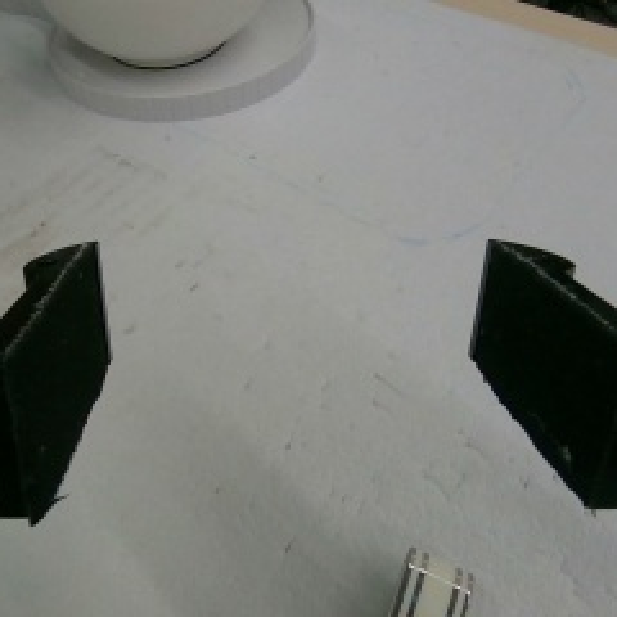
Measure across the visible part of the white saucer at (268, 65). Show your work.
True size ≈ 15.0 cm
Edges: (60, 82), (312, 49)
Size in the image = √((312 - 60)² + (82 - 49)²) = 254 px
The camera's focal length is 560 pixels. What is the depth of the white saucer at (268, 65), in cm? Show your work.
Distance = focal length × true size / size in the image = 560 × 15.0 / 254 = 33.1 cm
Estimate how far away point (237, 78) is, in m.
0.310
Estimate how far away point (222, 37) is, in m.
0.304
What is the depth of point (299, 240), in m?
0.251
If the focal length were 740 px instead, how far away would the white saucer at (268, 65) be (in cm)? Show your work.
Distance = focal length × true size / size in the image = 740 × 15.0 / 254 = 43.7 cm
